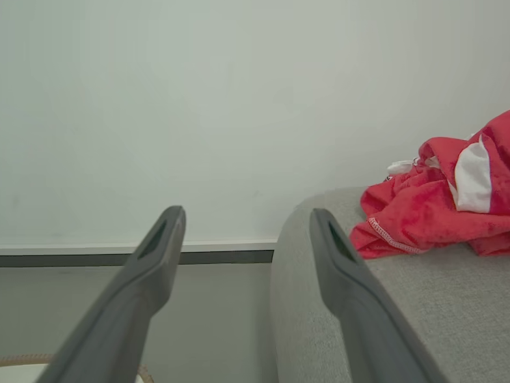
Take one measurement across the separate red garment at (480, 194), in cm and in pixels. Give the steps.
Real size ≈ 11.7 cm
Opposite edges: (479, 130), (482, 254)
Apparent size = √((482 − 479)² + (254 − 130)²) = 124 px
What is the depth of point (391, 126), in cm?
67.8
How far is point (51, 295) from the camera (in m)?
0.749
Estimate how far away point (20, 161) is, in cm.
69.7
